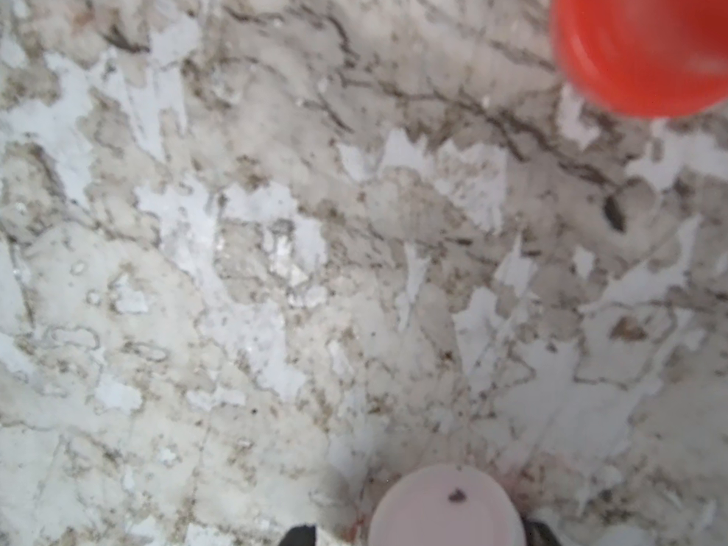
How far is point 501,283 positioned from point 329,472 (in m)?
0.05

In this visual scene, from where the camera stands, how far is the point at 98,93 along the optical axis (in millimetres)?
90

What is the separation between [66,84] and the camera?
0.297ft

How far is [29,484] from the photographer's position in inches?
4.83

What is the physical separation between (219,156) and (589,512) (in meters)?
0.09

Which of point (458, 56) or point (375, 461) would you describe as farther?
point (375, 461)

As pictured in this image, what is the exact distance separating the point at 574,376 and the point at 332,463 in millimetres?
50

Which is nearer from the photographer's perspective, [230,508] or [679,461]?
[679,461]

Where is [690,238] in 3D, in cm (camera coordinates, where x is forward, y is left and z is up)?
(7.3, -5.1, 0.5)

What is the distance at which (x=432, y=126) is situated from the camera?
0.08m

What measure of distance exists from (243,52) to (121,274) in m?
0.05

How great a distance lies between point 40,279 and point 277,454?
58 millimetres

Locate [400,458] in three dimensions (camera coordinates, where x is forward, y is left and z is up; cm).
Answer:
(9.7, -0.7, -3.4)

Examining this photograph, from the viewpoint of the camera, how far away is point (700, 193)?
0.07m

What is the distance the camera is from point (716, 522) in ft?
0.28

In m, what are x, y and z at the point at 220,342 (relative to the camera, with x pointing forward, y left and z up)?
(0.099, 0.027, -0.013)

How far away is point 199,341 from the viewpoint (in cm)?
10.0

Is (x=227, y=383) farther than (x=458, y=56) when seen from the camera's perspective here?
Yes

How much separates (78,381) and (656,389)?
0.11 metres

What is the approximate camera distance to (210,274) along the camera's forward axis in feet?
0.31

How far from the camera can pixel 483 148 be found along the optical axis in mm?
77
